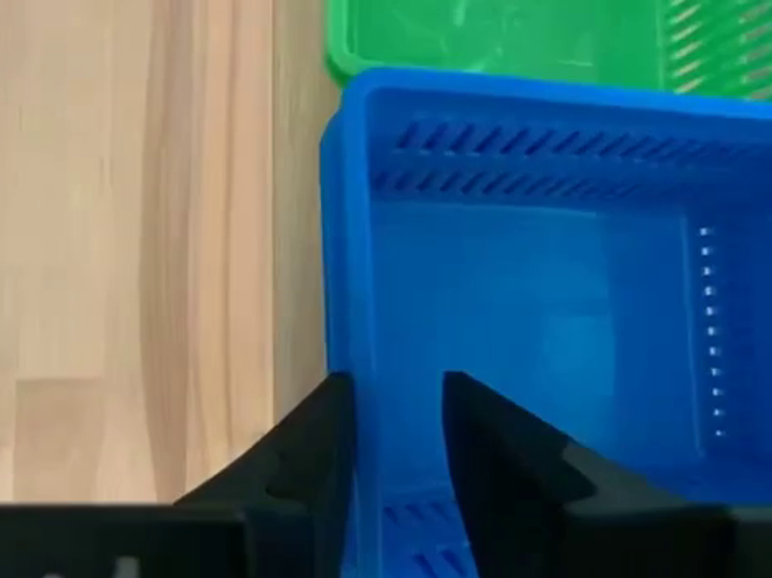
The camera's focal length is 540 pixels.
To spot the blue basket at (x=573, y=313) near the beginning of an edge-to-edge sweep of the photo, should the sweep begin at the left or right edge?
right

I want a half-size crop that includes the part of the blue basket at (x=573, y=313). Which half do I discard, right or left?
left

